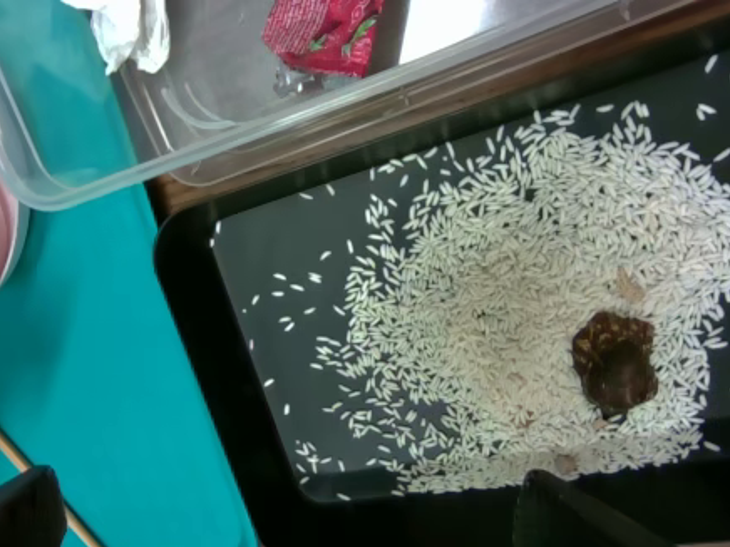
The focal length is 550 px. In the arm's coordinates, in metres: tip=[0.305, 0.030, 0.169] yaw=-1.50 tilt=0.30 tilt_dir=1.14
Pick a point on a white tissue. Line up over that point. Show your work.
White tissue: at (144, 42)
Where the gripper would land: (386, 274)
Offset right in the image: about -0.110 m
Offset up in the image: about 0.102 m
Image right, in the arm's axes = (cos(yaw), sin(yaw)) = (cos(-1.50), sin(-1.50)) = (0.071, -0.997)
Image up, in the arm's axes = (-sin(yaw), cos(yaw)) = (0.997, 0.071)
Move = offset right * image right + offset up * image up = -0.110 * (0.071, -0.997) + 0.102 * (0.997, 0.071) = (0.094, 0.117) m
New position = tip + move = (0.305, 0.030) + (0.094, 0.117) = (0.399, 0.147) m
Distance to move = sqrt(0.094^2 + 0.117^2) = 0.150 m
Lined up already (within 0.02 m)? 0.150 >= 0.02, so no
